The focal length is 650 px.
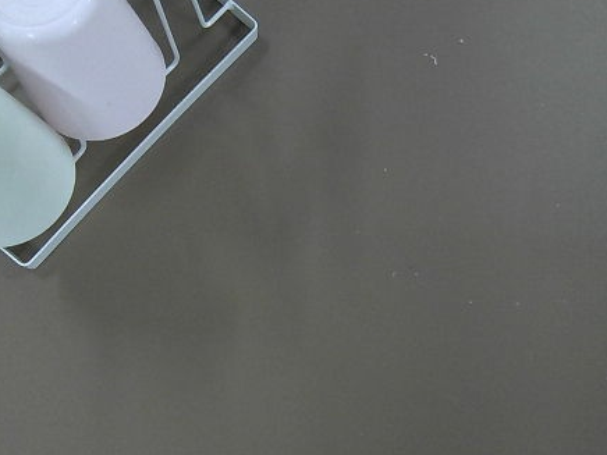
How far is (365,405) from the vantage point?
0.418 meters

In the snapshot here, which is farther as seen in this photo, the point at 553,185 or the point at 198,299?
the point at 553,185

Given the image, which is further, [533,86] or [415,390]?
[533,86]

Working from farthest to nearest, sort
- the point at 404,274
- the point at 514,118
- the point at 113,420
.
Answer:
the point at 514,118 > the point at 404,274 > the point at 113,420

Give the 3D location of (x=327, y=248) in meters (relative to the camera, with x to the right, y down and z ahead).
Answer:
(0.017, 0.014, 0.439)

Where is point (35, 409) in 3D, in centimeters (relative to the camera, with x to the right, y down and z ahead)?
(-16.8, 11.5, 40.2)

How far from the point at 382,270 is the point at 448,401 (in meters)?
0.097

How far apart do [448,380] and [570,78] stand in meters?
0.239

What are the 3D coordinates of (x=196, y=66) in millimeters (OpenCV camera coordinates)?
(-75, -113, 461)

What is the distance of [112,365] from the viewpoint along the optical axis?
16.20 inches

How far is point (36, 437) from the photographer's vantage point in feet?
1.307

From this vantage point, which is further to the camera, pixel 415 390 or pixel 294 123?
pixel 294 123

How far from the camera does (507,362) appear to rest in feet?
1.413

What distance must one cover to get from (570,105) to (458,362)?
8.11 inches

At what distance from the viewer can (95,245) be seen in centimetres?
42.8

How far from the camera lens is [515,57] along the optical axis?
48.1 centimetres

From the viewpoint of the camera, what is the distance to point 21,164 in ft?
1.012

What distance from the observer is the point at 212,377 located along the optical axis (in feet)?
1.360

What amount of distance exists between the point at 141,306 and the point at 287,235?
0.351ft

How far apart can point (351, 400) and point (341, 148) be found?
0.565 ft

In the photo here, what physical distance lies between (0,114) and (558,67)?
0.380 m

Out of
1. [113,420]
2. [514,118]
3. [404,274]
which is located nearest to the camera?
[113,420]

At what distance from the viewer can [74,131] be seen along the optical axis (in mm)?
350
